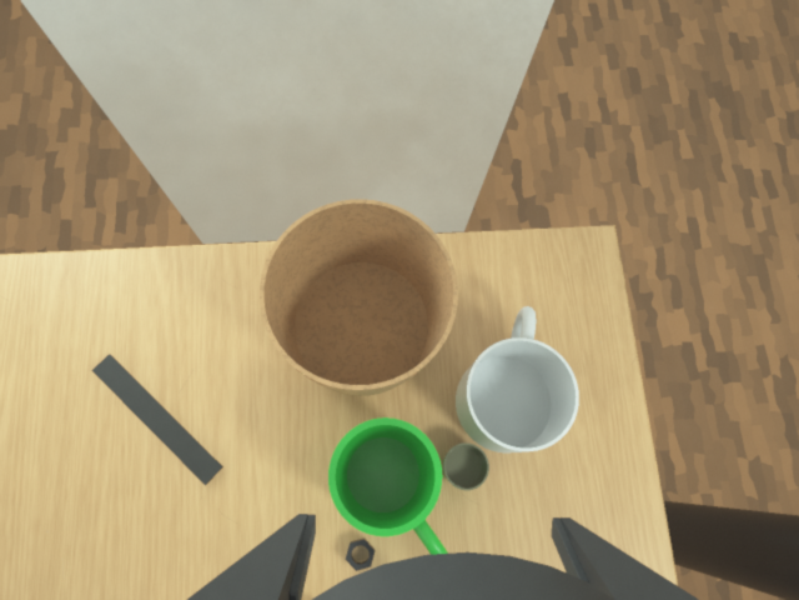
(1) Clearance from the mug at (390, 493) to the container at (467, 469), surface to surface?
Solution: 1.0 centimetres
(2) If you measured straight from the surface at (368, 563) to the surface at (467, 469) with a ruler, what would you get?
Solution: 9.8 centimetres
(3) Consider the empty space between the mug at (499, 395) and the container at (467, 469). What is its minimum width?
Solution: 0.4 centimetres
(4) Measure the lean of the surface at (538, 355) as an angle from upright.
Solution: 0°
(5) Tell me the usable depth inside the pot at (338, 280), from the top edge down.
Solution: 9.9 centimetres
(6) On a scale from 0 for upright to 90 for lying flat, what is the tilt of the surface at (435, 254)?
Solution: 3°
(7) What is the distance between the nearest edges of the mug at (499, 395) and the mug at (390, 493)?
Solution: 3.5 centimetres
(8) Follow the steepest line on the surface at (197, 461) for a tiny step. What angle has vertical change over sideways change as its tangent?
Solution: 0°
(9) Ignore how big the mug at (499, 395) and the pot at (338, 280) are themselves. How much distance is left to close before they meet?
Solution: 2.7 centimetres
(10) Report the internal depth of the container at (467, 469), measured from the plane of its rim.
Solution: 1.7 centimetres
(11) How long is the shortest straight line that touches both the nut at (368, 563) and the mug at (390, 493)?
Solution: 1.3 centimetres
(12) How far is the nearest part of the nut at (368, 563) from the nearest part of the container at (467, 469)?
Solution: 7.2 centimetres
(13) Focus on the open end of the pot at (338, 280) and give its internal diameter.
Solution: 12.2 centimetres
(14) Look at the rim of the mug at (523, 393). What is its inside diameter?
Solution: 7.4 centimetres
